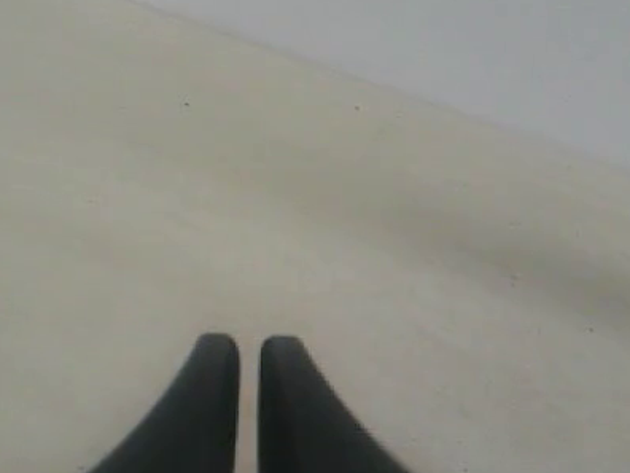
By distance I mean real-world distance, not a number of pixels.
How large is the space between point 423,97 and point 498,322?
0.830ft

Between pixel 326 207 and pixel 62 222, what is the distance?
0.167 meters

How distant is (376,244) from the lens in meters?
0.482

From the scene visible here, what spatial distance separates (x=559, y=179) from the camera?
634mm

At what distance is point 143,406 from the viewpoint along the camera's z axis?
1.097 ft

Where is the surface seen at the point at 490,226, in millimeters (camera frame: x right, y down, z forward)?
(119, -7, 543)

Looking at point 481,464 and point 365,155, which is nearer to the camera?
point 481,464

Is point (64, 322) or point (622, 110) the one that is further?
point (622, 110)

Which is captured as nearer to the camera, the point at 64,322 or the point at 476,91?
the point at 64,322

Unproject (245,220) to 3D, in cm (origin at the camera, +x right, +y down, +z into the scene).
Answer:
(-4.1, -0.9, 45.9)

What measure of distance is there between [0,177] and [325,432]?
37.6cm

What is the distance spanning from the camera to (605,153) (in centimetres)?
67.2

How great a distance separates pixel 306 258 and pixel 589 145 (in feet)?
1.086

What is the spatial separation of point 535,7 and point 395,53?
0.108m

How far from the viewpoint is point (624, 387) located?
452 mm

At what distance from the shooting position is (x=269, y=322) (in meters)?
0.398

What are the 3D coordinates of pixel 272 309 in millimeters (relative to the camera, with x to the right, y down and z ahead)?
(-22, 38, 407)

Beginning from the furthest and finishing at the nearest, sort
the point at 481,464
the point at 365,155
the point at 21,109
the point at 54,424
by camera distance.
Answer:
the point at 365,155
the point at 21,109
the point at 481,464
the point at 54,424

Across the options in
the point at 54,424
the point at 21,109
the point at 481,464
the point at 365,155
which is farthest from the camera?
the point at 365,155

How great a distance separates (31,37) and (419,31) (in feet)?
0.963

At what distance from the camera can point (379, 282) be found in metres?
0.453

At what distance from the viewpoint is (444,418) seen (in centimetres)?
38.8

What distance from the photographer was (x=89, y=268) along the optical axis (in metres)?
0.387
